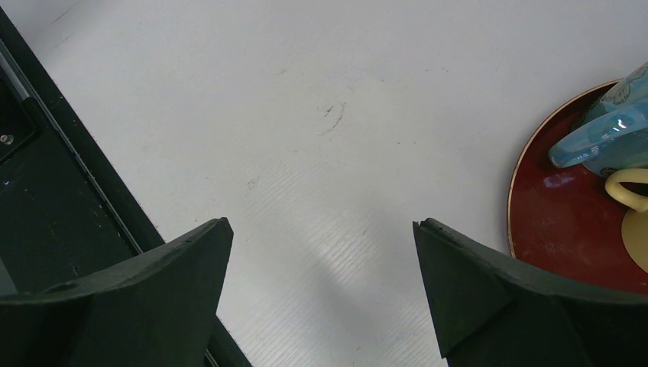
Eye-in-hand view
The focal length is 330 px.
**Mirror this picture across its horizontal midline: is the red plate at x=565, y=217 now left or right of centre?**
right

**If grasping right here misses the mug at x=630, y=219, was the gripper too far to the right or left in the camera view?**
left

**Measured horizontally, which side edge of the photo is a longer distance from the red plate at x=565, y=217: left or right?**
left

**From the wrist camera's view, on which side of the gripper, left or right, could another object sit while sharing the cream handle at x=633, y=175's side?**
right

